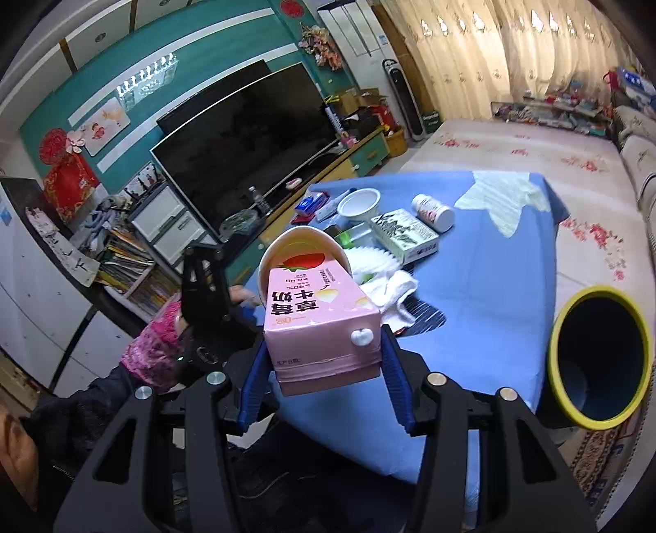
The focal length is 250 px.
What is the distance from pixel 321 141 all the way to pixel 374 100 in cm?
73.5

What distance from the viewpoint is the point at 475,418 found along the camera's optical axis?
0.197 feet

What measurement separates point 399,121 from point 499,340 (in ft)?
8.800

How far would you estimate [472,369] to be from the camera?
0.255 m

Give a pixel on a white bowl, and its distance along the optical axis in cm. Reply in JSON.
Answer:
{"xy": [359, 203], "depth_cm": 53.6}

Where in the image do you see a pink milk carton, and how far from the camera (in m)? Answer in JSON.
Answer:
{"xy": [316, 316], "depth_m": 0.103}

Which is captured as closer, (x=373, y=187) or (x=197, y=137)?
(x=373, y=187)

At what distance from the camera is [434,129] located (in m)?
2.317

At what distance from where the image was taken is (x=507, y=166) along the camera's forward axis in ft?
4.057

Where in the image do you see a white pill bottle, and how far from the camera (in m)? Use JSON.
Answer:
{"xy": [435, 211], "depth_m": 0.406}

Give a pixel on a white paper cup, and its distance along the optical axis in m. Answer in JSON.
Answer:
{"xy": [304, 250], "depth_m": 0.184}

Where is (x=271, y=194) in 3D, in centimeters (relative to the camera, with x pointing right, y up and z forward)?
(-44.4, 60.1, 195.6)

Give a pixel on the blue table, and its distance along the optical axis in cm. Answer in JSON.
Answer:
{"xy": [492, 287], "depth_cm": 31.1}

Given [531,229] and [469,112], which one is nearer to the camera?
[531,229]

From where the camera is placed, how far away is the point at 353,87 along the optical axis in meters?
1.973

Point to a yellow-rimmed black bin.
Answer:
(599, 353)

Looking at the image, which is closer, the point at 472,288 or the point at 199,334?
the point at 199,334

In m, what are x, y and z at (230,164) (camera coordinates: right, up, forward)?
(-0.713, 0.778, 1.679)

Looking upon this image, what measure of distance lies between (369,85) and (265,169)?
1.505 meters

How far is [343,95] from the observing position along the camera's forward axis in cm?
190.8

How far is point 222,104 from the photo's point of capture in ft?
4.820

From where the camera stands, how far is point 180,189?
1492 mm

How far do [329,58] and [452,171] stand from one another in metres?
2.374
